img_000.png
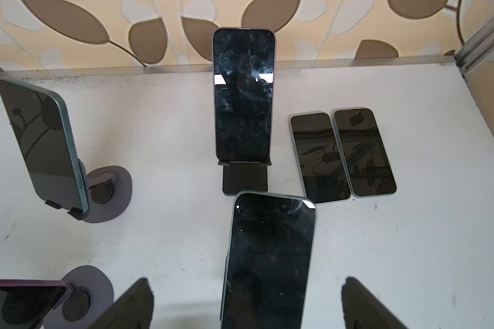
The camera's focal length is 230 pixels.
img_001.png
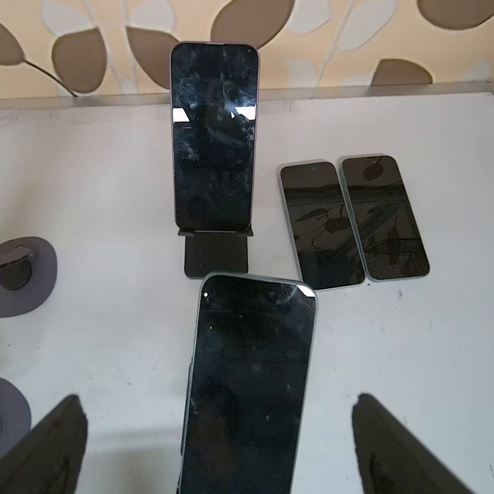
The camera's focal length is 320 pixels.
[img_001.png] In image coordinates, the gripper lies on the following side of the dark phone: left.
